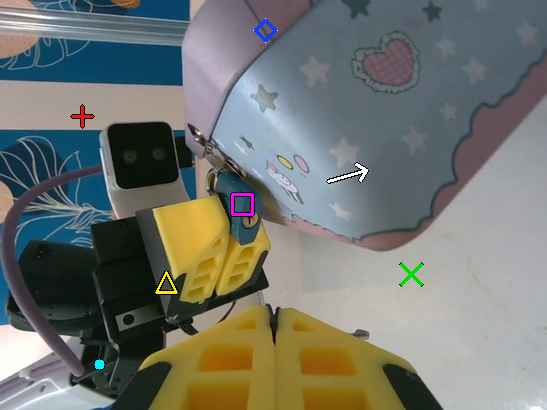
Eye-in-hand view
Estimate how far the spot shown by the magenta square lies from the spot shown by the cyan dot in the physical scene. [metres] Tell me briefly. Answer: Approximately 0.238 m.
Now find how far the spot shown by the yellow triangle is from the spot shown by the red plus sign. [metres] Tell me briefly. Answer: Somewhere around 0.737 m.
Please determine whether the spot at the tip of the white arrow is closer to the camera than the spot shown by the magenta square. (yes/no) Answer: yes
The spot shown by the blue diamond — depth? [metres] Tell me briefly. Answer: It's roughly 0.078 m from the lens.
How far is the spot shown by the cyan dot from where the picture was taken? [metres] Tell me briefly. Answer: 0.280 m from the camera.
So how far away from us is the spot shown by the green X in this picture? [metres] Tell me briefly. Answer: 0.224 m.
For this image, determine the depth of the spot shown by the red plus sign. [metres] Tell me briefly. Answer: Around 0.747 m.
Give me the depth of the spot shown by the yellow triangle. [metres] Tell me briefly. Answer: 0.159 m from the camera.
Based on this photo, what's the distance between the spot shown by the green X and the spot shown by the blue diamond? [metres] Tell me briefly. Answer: roughly 0.195 m
